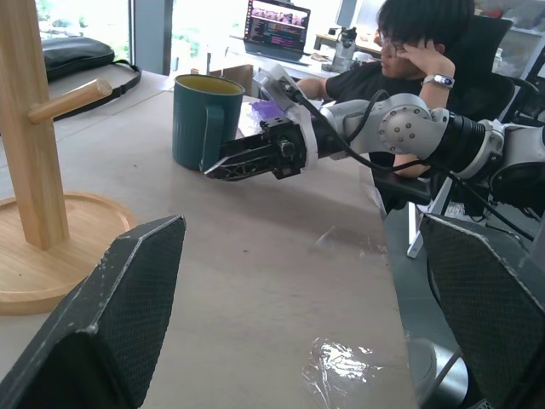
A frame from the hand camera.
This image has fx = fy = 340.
teleop here, will the mug at column 204, row 120 fit between the pads at 0.1 m open? Write 1 for yes and 0 for no.

1

